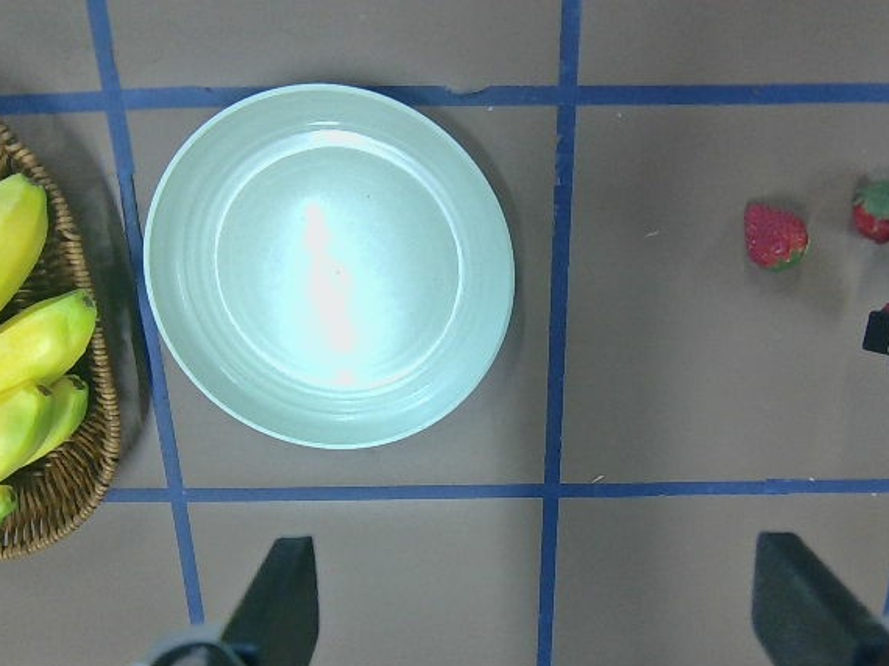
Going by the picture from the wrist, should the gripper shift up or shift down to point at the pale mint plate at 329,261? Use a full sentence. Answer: In the wrist camera frame, the gripper points at the pale mint plate by going up.
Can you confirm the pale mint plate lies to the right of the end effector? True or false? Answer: false
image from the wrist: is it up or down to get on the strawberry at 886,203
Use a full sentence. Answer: For the fingers to point right at the strawberry at 886,203, the wrist-cam view says move up.
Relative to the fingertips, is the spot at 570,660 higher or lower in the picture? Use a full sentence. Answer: The spot at 570,660 is lower in the picture.
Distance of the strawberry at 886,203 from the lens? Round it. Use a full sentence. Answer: The strawberry at 886,203 lies at roughly 38 cm from the camera.
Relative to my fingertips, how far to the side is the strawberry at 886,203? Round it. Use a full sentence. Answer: The left/right displacement of the strawberry at 886,203 relative to the tool tip is 20 cm right.
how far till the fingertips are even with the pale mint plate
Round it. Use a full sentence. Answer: Along the gripper's pointing direction, the pale mint plate lies ahead of the fingertips by 26 cm.
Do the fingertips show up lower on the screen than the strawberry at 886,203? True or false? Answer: True.
